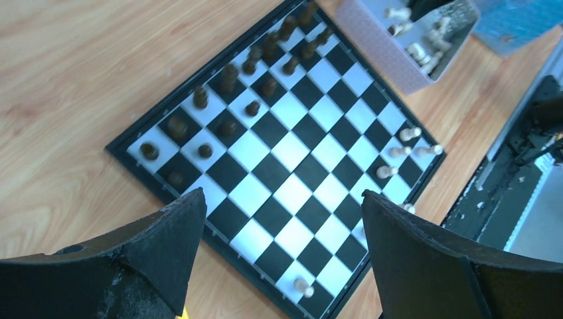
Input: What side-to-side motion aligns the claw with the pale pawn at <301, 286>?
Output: right 18 mm
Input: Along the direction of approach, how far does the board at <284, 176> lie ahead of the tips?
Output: 120 mm
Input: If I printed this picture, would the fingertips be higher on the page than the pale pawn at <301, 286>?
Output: yes
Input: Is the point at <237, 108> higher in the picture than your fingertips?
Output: yes
